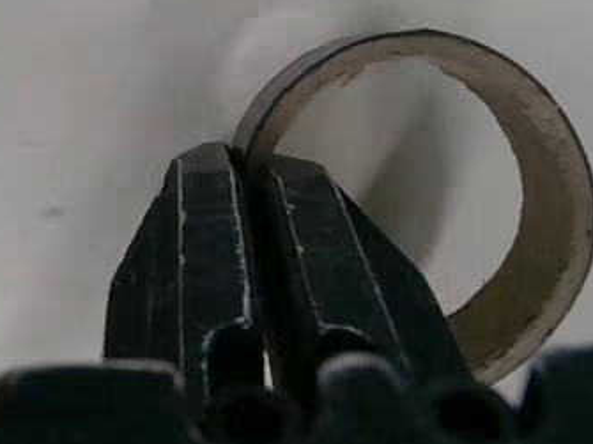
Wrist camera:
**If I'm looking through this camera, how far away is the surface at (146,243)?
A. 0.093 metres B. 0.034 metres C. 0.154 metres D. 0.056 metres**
A

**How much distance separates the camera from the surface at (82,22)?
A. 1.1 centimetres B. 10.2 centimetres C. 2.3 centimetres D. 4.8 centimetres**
B

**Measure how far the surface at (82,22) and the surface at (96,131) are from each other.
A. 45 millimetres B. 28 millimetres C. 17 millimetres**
C

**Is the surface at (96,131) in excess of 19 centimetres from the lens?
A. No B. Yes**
A

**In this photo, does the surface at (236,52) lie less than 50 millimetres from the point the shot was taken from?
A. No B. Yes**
A

